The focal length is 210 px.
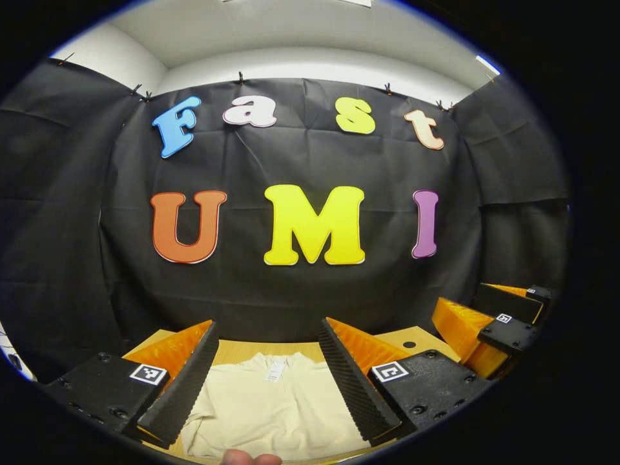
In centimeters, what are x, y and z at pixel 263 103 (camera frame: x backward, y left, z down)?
(-70.1, 16.3, -62.7)

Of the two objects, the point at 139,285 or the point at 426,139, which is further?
the point at 426,139

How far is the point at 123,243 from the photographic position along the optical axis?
552 mm

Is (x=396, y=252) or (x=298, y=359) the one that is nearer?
(x=298, y=359)

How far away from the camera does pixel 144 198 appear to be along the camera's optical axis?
600mm

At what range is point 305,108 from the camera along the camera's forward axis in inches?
28.68

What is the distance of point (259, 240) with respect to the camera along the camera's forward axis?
66.1 cm

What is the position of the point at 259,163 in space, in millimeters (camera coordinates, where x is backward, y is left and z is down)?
(-678, 169, -278)

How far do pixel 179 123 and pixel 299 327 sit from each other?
1.048m

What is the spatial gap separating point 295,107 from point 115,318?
1.295 m

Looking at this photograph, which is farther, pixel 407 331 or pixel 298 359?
pixel 407 331

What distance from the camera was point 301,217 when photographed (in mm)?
679

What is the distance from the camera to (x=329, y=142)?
71.8 cm

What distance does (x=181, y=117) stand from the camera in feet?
2.075

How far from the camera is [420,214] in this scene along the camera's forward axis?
72.9 centimetres

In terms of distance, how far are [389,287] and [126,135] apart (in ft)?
4.471

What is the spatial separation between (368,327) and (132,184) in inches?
44.78

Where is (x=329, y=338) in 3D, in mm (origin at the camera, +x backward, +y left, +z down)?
(-120, -16, 78)

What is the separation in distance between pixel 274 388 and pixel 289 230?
21.12 inches

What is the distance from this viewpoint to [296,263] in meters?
0.669

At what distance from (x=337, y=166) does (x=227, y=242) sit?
48.9cm
